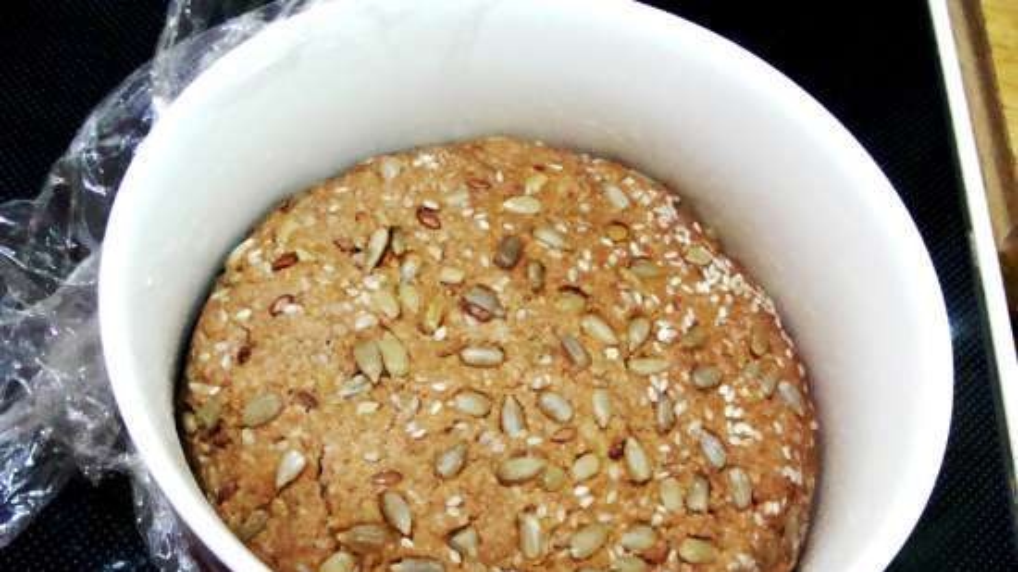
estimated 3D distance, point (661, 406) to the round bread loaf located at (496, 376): 1.5 inches.
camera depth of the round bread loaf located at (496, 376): 17.5 inches.
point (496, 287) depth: 17.9 inches.
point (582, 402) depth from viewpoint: 17.5 inches.
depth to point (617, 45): 18.1 inches.
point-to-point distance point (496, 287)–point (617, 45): 2.5 inches.
